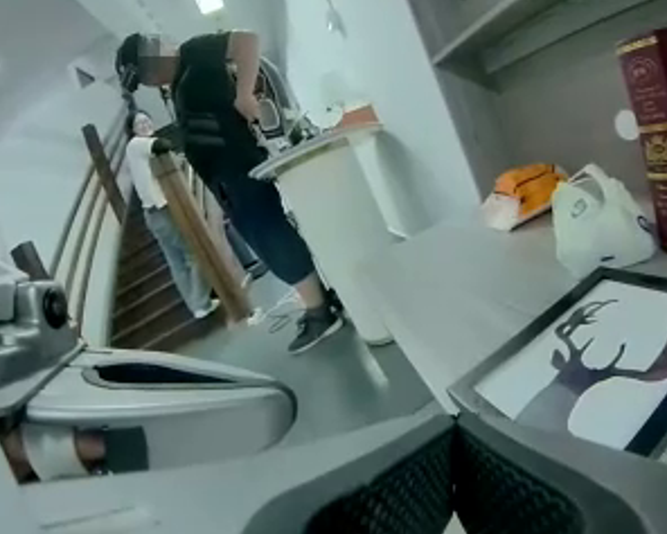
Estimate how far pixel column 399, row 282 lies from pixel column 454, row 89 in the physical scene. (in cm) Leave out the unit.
42.3
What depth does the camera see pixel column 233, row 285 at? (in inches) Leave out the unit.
99.8
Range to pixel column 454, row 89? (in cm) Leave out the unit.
62.0
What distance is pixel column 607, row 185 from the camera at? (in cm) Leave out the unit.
26.3
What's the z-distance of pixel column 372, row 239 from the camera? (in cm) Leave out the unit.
120.6
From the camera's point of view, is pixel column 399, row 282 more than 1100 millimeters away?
no
